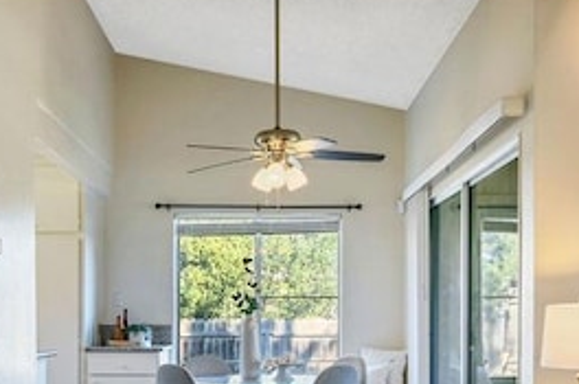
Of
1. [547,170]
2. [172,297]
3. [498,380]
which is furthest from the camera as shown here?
[172,297]

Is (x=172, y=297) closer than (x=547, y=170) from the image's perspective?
No

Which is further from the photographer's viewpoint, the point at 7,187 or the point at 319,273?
the point at 319,273

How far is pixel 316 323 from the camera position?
6758mm

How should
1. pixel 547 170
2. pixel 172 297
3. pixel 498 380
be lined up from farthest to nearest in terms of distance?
pixel 172 297 > pixel 498 380 > pixel 547 170

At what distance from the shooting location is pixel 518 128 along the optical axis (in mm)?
3943

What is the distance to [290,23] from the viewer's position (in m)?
5.44

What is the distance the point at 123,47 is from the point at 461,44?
9.97ft

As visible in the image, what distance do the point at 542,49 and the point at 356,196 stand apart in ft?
10.4

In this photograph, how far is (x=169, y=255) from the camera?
6.70m

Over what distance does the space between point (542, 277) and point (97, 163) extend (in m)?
3.73

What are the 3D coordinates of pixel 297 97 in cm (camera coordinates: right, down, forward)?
(6, -80, 692)

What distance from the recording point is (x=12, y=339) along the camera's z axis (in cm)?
398

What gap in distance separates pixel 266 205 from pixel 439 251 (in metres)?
1.68

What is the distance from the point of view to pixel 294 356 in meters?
6.70

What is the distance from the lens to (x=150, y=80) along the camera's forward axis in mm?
6941

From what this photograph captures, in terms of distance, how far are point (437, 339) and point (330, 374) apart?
189 cm

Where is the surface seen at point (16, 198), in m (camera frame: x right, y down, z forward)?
(-1.48, 0.04, 4.13)

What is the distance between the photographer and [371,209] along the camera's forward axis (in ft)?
22.2

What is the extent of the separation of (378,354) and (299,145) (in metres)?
2.75

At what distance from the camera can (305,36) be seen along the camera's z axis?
5.64m

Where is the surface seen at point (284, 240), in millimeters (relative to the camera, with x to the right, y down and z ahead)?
(-54, 442, 6868)
